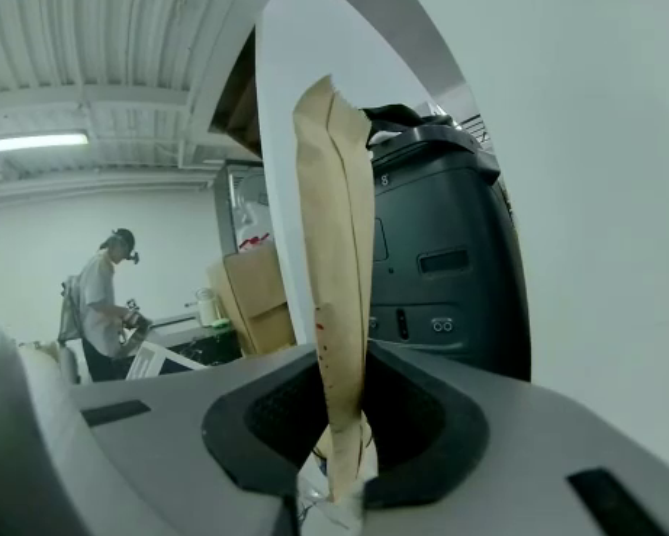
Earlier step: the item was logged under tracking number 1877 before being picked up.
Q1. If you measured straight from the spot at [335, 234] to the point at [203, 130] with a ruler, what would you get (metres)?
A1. 2.593 m.

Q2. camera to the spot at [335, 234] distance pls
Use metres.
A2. 0.079 m.

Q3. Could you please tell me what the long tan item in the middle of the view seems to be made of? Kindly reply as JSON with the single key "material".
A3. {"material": "paper"}

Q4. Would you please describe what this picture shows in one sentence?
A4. A gripper's dark jaws hold a long, tan, paper-like item upright in front of a large dark bin, while a person wearing a cap works in the background of a white-walled room.

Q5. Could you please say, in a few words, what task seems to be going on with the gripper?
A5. Handling a tan paper item near a bin

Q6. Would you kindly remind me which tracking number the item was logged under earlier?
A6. Tracking number 1877

